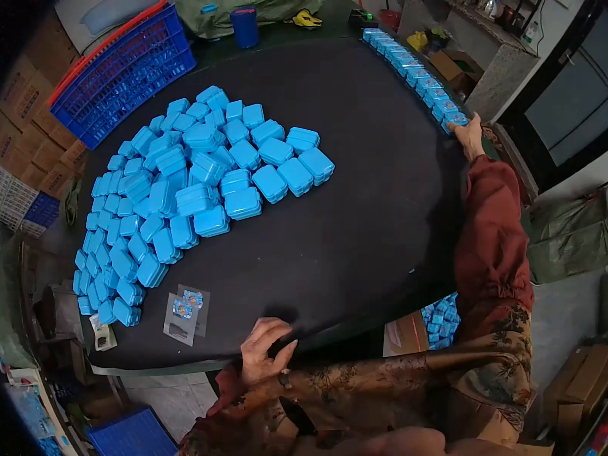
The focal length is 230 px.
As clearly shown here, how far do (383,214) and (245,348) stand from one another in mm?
320

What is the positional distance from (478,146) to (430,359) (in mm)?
395

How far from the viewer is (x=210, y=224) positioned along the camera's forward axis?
372 millimetres

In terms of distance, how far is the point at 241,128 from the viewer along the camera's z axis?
0.42m

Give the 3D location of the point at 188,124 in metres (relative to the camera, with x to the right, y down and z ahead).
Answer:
(-0.267, -0.234, 0.445)

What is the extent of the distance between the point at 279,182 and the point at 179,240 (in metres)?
0.20

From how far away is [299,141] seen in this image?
1.345 feet

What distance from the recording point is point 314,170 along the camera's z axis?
0.39 metres

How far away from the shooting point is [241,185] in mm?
394

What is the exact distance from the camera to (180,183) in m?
0.39

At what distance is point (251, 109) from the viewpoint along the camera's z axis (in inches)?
17.18

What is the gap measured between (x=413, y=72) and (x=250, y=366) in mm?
722

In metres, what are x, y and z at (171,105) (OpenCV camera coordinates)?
(-0.356, -0.317, 0.478)

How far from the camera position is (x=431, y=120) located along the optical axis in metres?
0.47

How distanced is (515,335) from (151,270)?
525 millimetres

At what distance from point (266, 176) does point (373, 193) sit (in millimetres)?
204

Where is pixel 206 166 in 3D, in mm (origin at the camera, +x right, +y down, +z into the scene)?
(-166, -103, 358)

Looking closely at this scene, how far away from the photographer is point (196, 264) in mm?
394
